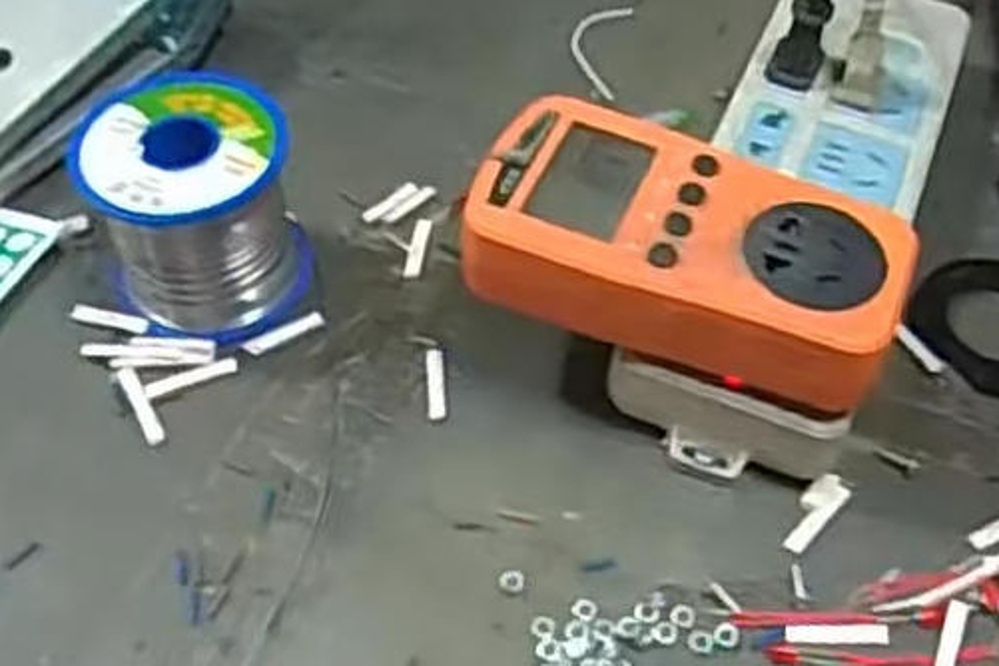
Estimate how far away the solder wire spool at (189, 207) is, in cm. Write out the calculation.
Endpoints: (189, 70), (189, 336)
Real size: about 8.8 cm
Apparent size = 336 - 70 = 266 px
Focal length: about 1270 px
Distance from the camera = focal length * real size / apparent size = 1270 * 8.8 / 266 = 42.0 cm
